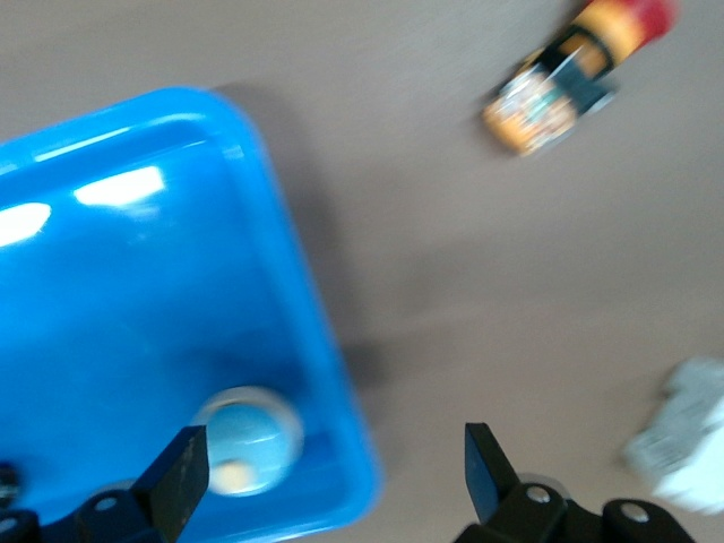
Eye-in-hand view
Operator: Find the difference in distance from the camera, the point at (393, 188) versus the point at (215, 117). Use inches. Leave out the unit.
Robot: 1.6
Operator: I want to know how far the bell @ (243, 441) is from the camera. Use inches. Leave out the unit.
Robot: 9.7
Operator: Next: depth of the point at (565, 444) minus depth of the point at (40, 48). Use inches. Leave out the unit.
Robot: 2.6
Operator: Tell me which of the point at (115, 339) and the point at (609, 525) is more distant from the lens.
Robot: point at (115, 339)
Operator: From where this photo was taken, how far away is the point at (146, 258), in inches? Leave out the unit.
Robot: 9.7
